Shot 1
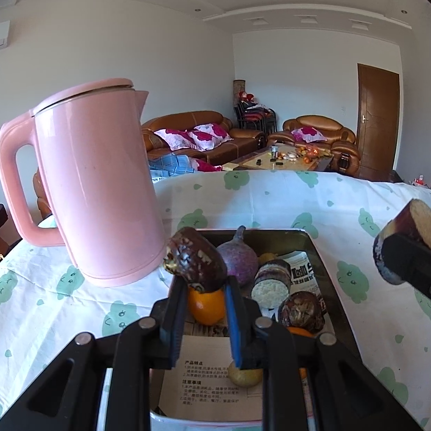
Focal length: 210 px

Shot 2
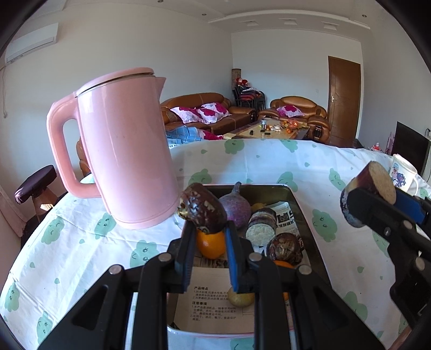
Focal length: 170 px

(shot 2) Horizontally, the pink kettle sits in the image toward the left.
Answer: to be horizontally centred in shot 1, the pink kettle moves right.
